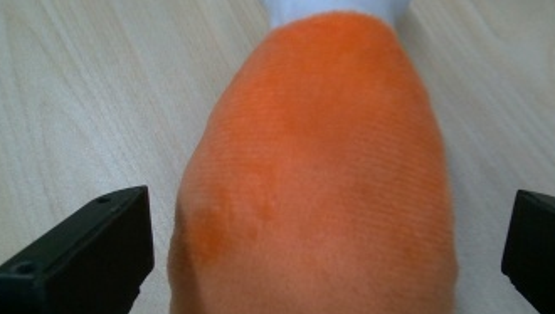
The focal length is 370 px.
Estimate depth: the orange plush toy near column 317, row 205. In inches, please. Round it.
3
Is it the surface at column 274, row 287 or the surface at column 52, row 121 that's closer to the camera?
surface at column 274, row 287
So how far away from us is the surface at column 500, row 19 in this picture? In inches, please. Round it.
5
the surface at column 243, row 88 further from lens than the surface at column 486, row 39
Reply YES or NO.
NO
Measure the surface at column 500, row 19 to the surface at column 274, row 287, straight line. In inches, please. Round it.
5
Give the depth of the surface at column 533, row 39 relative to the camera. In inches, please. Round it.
5
